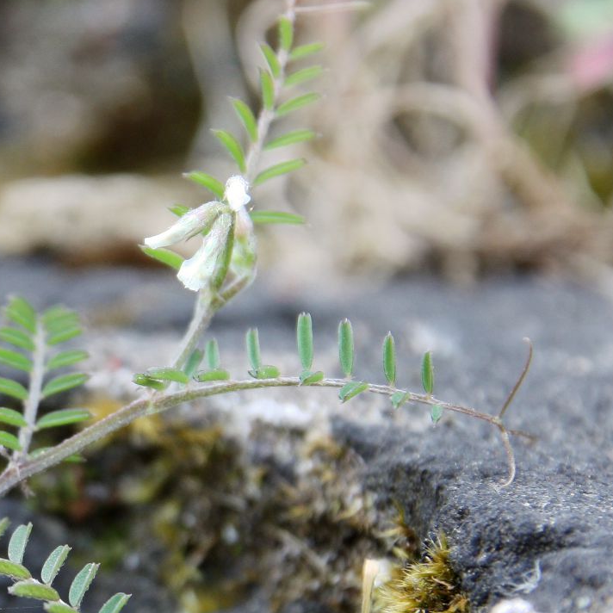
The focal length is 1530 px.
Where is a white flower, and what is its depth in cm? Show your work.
Pixel: (216, 236)
Endpoints: (177, 279), (250, 188)
Apparent size = √((250 − 177)² + (279 − 188)²) = 117 px
Real size ≈ 1.3 cm
Distance from the camera = focal length × real size / apparent size = 1530 × 1.3 / 117 = 17.0 cm
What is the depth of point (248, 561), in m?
0.209
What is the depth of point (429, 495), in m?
0.182
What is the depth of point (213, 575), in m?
0.212
